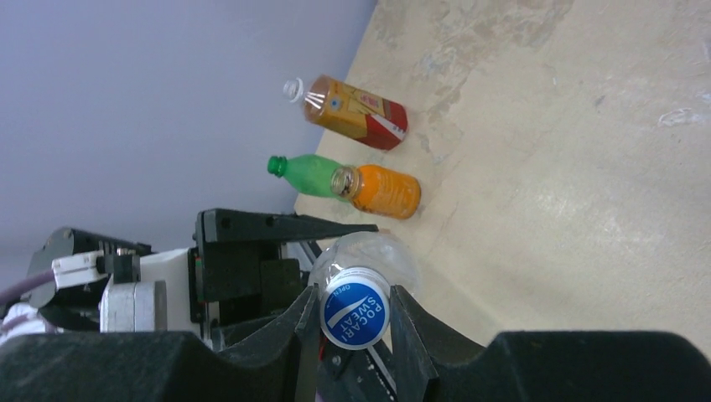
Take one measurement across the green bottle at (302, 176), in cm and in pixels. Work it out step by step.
Actual span ≈ 5.6 cm
Edges: (301, 192), (305, 155)
Span in the image = √((305 − 301)² + (192 − 155)²) = 37 px
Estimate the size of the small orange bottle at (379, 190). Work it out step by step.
Actual span ≈ 12.1 cm
Edges: (331, 178), (419, 200)
Span in the image = √((419 − 331)² + (200 − 178)²) = 91 px
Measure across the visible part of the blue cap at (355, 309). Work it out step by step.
Actual span ≈ 2.8 cm
Edges: (355, 272), (355, 349)
Span in the image = 349 − 272 = 77 px
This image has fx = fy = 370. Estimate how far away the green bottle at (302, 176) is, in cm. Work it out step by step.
Depth = focal length × actual span / span in the image = 370 × 5.6 / 37 = 56.0 cm
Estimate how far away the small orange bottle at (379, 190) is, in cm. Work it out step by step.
Depth = focal length × actual span / span in the image = 370 × 12.1 / 91 = 49.2 cm
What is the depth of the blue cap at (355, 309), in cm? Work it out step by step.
Depth = focal length × actual span / span in the image = 370 × 2.8 / 77 = 13.5 cm
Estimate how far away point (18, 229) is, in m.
0.610
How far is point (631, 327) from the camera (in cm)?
28.1
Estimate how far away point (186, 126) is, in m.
0.652
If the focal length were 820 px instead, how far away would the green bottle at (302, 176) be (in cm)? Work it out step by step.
Depth = focal length × actual span / span in the image = 820 × 5.6 / 37 = 124.1 cm
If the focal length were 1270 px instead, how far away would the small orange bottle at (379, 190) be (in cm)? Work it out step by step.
Depth = focal length × actual span / span in the image = 1270 × 12.1 / 91 = 168.9 cm
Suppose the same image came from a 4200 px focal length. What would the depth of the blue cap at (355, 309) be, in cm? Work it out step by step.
Depth = focal length × actual span / span in the image = 4200 × 2.8 / 77 = 152.7 cm
